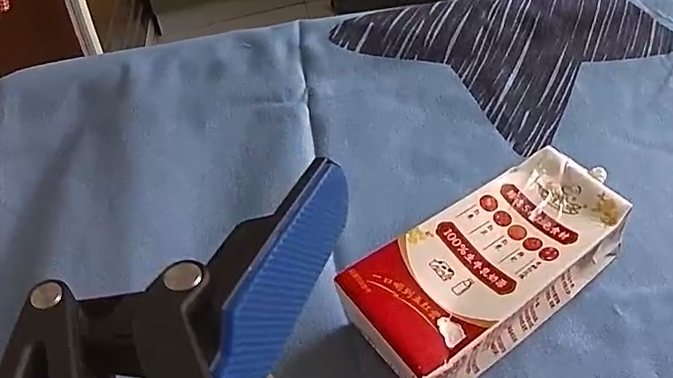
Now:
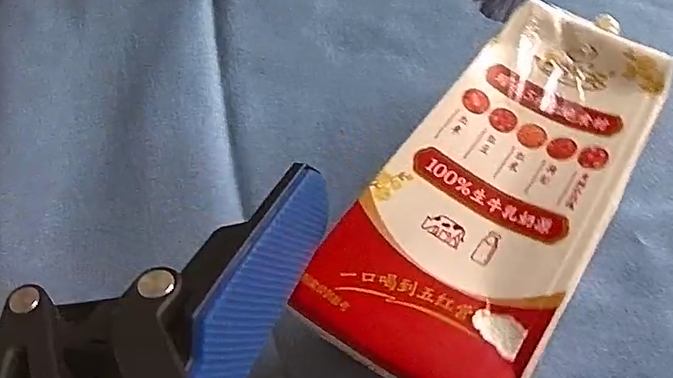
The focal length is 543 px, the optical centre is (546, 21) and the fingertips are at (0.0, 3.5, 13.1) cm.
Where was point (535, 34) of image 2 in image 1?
[543, 170]
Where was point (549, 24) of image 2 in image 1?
[556, 165]
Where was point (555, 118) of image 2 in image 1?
[536, 225]
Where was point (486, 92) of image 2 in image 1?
[497, 199]
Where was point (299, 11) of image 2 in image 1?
[378, 140]
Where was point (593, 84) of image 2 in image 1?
[570, 210]
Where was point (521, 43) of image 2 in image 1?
[532, 174]
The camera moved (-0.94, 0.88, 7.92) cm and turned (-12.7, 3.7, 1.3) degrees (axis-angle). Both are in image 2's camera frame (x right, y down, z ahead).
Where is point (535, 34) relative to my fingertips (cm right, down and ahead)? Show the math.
Match in image 1: (543, 170)
Lens distortion: too large to triangulate
Depth by eye ~ 15.5 cm
Right of the camera = (x - centre x) * depth / focal length = (535 - 546) * 15.5 / 543 = -0.3 cm
Down from the camera = (y - centre y) * depth / focal length = (34 - 21) * 15.5 / 543 = 0.4 cm
From the fingertips = (right, down, depth) - fingertips = (-0.3, 0.4, 15.5) - (0.0, 3.5, 13.1) = (-0.3, -3.1, 2.4) cm
Between the fingers? no
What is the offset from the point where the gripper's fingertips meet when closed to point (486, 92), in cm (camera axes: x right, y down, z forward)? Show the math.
Match in image 1: (497, 199)
Lens distortion: too large to triangulate
Depth by eye ~ 13.9 cm
Right of the camera = (x - centre x) * depth / focal length = (486 - 546) * 13.9 / 543 = -1.5 cm
Down from the camera = (y - centre y) * depth / focal length = (92 - 21) * 13.9 / 543 = 1.8 cm
From the fingertips = (right, down, depth) - fingertips = (-1.5, 1.8, 13.9) - (0.0, 3.5, 13.1) = (-1.5, -1.7, 0.8) cm
Between the fingers? maybe
